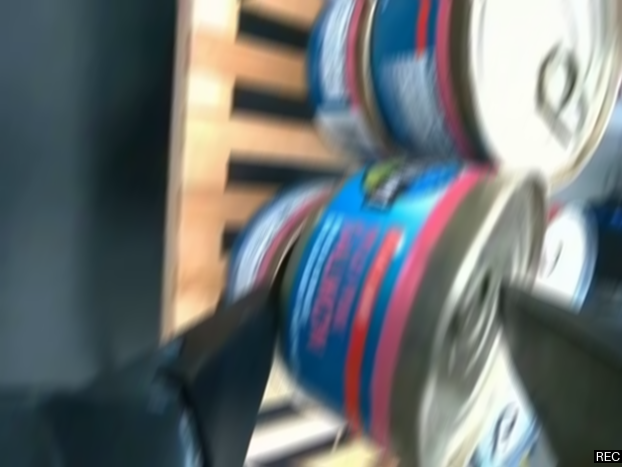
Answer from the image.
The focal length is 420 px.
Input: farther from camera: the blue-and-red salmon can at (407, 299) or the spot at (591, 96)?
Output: the spot at (591, 96)
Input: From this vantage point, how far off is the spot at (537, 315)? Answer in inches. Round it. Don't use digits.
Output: three inches
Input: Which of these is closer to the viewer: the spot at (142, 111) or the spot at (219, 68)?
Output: the spot at (219, 68)
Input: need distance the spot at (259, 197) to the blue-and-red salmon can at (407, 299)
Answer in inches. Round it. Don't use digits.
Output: four inches
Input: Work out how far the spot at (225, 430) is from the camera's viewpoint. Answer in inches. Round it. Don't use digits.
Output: three inches
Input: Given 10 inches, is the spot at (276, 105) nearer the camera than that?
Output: yes
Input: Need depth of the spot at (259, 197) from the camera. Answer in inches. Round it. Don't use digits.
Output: seven inches
